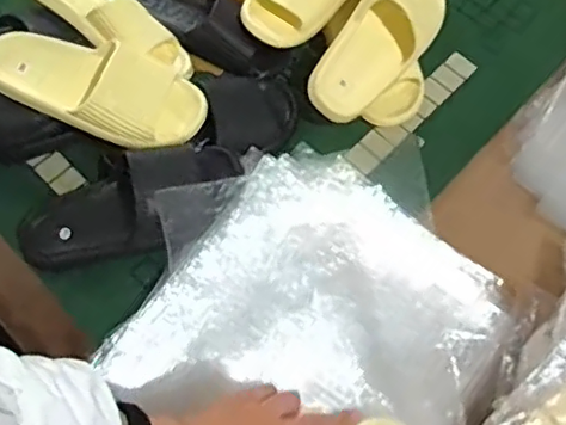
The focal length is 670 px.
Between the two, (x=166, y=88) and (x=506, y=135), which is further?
(x=506, y=135)

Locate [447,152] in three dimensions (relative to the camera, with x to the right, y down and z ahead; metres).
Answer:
(0.209, -0.079, 0.895)

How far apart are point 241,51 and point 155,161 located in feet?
0.71

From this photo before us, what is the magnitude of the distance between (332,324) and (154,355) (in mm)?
193

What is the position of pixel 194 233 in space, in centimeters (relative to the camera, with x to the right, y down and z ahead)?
(-10.0, 2.3, 74.2)

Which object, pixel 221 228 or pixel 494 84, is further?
pixel 494 84

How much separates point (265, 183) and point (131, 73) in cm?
20.1

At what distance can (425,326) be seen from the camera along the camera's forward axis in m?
0.77

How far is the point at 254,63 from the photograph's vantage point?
87.5 centimetres

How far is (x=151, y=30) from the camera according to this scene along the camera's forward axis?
33.33 inches

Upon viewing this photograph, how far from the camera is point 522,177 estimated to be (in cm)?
89.1

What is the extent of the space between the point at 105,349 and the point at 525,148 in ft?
1.94

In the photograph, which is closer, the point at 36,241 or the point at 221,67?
the point at 36,241

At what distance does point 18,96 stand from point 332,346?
45.8 centimetres

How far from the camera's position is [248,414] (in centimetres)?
55.8

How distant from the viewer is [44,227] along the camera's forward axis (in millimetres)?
754

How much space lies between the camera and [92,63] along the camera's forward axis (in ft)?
2.50

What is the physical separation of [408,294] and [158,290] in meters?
0.28

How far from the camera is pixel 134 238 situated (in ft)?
2.42

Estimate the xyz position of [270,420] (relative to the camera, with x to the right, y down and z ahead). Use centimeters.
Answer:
(-1.2, 17.1, 55.9)

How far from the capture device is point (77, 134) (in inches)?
31.99
